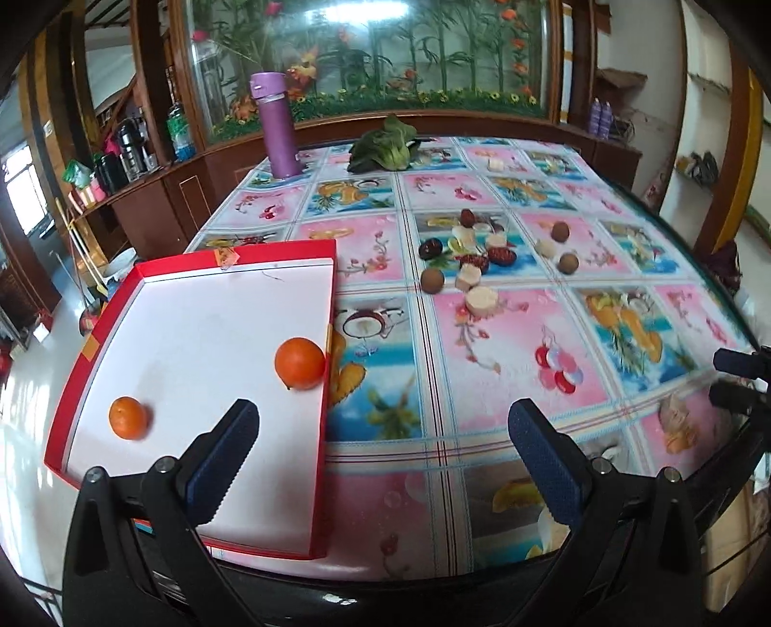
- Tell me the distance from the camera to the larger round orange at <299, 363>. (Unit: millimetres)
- Approximately 176 millimetres.
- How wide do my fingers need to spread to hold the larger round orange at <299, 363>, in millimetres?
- Approximately 35 millimetres.
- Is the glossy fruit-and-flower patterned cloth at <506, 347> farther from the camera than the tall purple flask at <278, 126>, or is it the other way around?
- The tall purple flask.
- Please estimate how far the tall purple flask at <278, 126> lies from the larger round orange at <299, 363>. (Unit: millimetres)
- Approximately 481 millimetres.
